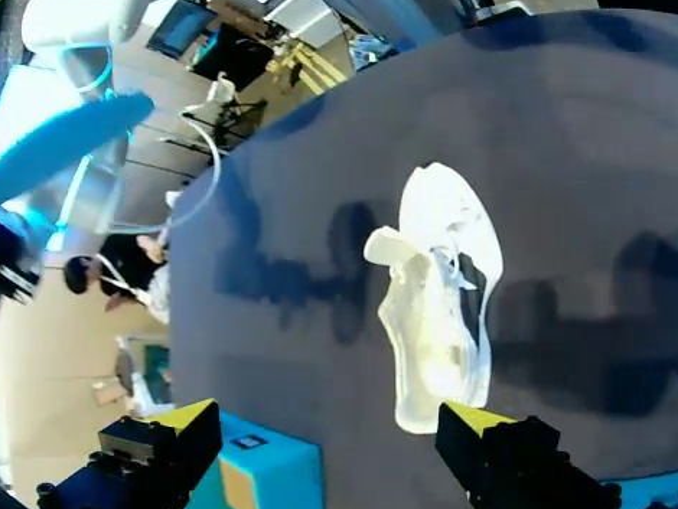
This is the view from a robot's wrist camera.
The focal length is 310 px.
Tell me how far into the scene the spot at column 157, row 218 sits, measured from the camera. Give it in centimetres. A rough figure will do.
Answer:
196
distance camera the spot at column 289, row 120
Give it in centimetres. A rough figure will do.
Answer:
59
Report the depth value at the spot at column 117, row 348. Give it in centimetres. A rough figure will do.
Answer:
173
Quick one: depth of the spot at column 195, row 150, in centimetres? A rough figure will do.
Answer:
210
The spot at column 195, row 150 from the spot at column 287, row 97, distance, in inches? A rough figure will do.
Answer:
32
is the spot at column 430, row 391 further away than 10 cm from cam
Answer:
Yes.
